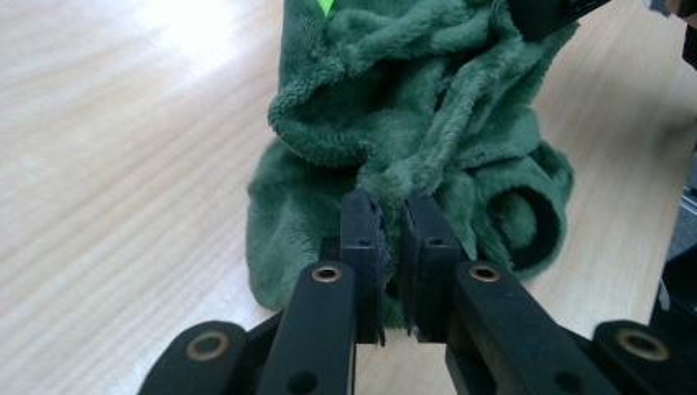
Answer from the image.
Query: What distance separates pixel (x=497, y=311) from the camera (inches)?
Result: 2.4
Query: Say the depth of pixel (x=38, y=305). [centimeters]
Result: 15.0
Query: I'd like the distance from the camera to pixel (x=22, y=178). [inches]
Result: 6.9
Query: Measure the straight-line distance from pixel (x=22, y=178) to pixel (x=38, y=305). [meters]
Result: 0.067
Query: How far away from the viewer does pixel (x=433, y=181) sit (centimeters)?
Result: 10.9
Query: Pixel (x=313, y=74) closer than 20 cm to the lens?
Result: Yes
